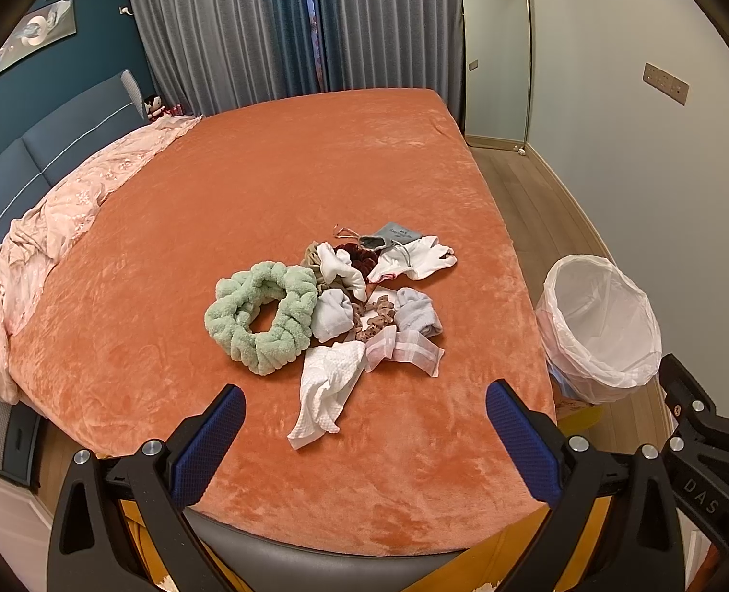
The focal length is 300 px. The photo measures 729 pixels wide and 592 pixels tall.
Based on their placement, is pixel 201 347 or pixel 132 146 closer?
pixel 201 347

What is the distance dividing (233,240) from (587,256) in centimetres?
68.3

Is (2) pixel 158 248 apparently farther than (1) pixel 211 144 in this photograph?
No

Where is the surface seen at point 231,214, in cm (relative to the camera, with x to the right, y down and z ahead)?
(-31.3, -19.4, 62.9)

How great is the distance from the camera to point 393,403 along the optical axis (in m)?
0.33

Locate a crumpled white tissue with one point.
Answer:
[327, 393]

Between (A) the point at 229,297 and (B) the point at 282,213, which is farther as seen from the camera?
(B) the point at 282,213

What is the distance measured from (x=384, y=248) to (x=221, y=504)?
0.43 meters

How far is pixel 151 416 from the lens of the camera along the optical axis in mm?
324

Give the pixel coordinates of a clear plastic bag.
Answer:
(406, 353)

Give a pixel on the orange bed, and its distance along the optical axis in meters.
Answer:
[267, 187], 0.686 meters

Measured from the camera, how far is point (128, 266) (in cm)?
55.8

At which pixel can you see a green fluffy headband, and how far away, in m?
[262, 317], 0.429 m

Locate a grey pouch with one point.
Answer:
(392, 235)

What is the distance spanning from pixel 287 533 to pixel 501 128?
240.8 centimetres

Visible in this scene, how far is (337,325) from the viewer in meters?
0.37

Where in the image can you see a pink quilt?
[51, 226]

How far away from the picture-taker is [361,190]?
62.8 cm

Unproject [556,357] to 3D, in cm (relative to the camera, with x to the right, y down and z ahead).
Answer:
(26.2, 8.4, 33.7)

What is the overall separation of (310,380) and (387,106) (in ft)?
3.79

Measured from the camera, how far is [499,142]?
5.965 ft

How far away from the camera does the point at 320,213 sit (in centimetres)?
58.4

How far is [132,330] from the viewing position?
0.43m
